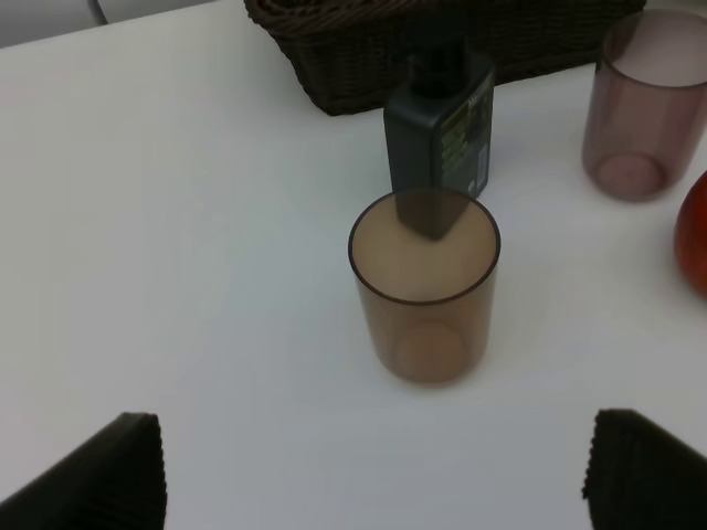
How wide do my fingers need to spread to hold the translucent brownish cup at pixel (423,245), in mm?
About 64 mm
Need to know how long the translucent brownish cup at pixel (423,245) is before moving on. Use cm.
About 10.4 cm
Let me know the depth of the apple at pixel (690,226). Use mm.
About 368 mm
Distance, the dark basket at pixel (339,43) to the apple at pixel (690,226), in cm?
About 25.0 cm
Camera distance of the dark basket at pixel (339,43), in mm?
About 460 mm
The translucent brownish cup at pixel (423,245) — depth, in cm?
About 36.7 cm
